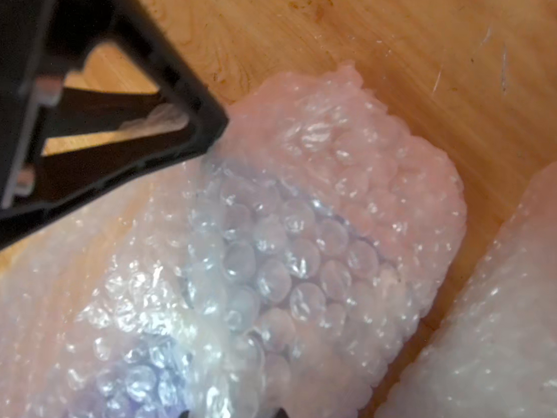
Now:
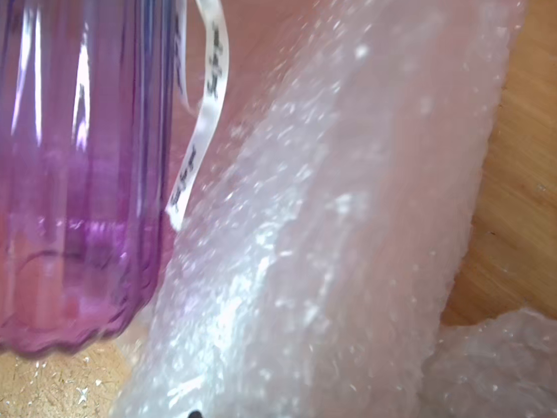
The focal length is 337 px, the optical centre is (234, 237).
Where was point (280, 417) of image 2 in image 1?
moved
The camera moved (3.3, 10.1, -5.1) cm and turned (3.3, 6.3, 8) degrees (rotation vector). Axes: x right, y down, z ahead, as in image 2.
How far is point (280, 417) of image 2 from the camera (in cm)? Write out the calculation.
In image 1: it moved, so can't triangulate
Depth ≈ 9.9 cm
